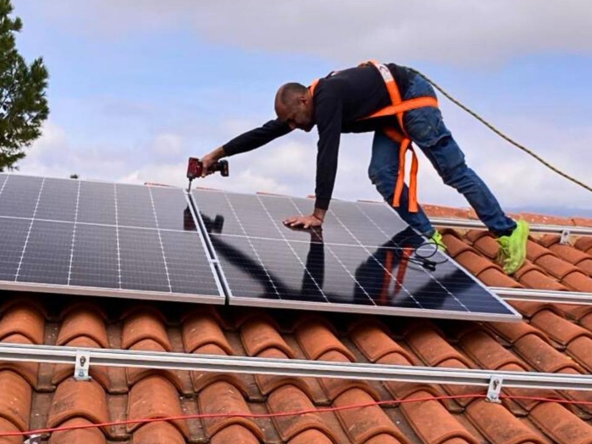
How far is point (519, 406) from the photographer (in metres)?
5.11

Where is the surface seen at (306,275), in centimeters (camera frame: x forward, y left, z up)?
(597, -7, -37)

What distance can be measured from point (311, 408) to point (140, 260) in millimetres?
1820

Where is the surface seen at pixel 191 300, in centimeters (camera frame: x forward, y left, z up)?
(530, 64, -48)

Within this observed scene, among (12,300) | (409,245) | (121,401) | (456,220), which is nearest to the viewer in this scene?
(121,401)

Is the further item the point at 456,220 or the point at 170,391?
the point at 456,220

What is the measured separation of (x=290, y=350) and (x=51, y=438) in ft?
5.41

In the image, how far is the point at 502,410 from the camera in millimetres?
4881

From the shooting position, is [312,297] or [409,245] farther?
[409,245]

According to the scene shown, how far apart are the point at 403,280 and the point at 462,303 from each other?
0.46 metres

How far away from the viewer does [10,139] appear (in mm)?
22165

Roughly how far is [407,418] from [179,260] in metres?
1.94

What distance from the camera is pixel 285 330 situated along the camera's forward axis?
224 inches

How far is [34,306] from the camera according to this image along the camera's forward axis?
5334 mm

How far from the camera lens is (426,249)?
6.98 metres

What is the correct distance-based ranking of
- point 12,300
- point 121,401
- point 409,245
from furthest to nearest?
1. point 409,245
2. point 12,300
3. point 121,401

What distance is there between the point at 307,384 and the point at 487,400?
104 cm

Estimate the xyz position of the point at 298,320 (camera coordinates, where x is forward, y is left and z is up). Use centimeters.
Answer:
(575, -2, -65)

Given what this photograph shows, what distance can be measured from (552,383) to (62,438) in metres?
2.78

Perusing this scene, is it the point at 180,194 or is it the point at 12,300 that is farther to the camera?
the point at 180,194

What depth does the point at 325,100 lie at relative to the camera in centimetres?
645

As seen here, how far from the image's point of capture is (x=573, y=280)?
298 inches

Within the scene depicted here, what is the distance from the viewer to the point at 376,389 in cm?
498
